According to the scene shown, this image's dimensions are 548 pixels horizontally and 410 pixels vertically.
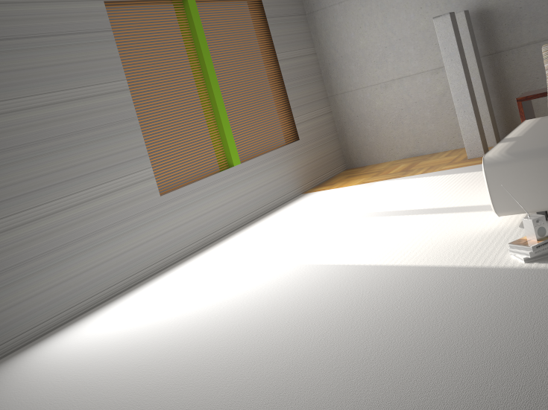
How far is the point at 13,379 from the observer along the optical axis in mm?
4287

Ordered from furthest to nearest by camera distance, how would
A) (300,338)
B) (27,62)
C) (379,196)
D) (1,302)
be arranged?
(379,196) → (27,62) → (1,302) → (300,338)

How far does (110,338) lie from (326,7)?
6089 millimetres

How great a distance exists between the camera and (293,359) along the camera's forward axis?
3390 mm

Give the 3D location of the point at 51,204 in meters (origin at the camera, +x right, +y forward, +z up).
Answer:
(-1.81, 5.31, 0.01)

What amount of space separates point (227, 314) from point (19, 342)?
169cm

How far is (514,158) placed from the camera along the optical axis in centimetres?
445

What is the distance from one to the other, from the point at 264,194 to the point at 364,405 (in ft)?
16.9

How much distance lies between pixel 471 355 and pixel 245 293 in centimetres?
213

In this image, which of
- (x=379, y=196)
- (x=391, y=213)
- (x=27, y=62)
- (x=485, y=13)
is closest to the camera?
(x=27, y=62)

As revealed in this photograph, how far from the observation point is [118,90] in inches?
239

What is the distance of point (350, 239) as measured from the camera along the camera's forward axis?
17.9 ft

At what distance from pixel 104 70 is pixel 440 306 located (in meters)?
3.85

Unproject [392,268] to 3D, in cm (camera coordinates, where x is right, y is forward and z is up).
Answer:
(78, 441, -42)

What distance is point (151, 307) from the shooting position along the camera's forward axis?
508cm

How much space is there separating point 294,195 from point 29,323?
4045 millimetres

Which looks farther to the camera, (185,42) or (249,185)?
(249,185)

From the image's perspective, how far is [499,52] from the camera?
26.5 ft

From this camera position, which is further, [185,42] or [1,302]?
[185,42]

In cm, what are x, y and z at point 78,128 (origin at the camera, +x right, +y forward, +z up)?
(-169, 563, 66)

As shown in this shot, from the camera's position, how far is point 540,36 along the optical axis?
25.5ft

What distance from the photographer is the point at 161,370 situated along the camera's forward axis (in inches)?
147
